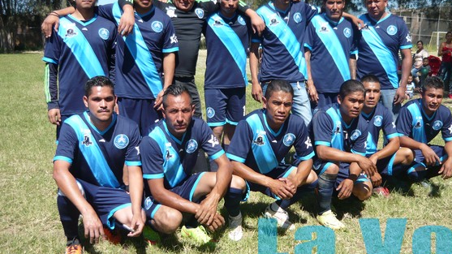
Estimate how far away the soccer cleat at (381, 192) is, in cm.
386.0
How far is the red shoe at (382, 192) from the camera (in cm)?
386.0
